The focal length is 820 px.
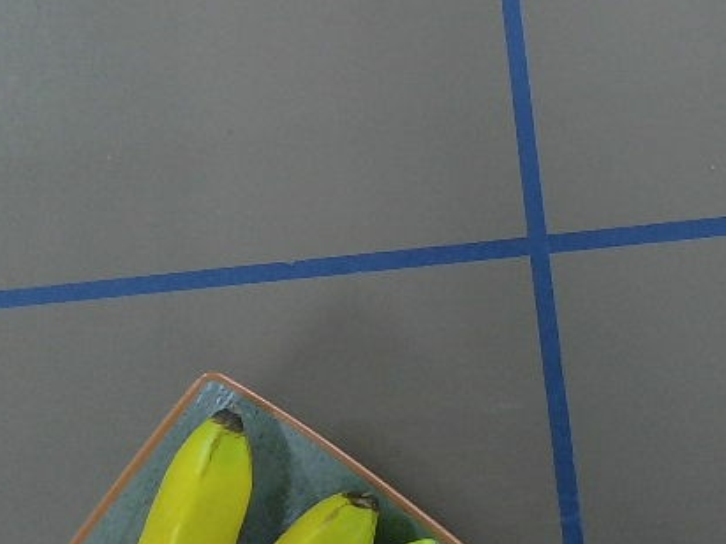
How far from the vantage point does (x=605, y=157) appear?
429mm

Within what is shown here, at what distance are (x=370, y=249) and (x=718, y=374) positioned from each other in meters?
0.19

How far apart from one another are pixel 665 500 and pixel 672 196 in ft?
0.51

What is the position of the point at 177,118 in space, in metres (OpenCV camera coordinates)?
(-0.106, -0.088, 0.474)

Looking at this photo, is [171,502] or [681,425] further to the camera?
[681,425]

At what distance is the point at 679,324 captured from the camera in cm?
41.1

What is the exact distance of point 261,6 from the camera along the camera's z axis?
1.558 ft

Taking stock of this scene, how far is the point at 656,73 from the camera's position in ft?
1.41

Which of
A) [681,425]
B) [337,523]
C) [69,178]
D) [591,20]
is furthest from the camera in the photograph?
[69,178]

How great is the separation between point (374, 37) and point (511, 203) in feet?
0.41

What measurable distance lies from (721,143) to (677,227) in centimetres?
5.2

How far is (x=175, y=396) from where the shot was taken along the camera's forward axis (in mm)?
451

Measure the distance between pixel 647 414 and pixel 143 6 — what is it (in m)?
0.37

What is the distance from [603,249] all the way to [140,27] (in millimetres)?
297

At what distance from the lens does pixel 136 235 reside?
468 millimetres

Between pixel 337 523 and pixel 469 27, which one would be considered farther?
pixel 469 27

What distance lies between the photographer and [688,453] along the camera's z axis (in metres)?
0.40

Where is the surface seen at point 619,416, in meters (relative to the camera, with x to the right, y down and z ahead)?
(0.130, 0.073, 0.410)

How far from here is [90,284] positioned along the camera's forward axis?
46.8cm

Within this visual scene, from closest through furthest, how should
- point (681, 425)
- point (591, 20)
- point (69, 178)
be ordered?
1. point (681, 425)
2. point (591, 20)
3. point (69, 178)

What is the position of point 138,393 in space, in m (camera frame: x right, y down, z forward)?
(-0.119, 0.064, 0.455)

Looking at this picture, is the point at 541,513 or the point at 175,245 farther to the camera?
the point at 175,245

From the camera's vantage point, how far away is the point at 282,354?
44.4 cm
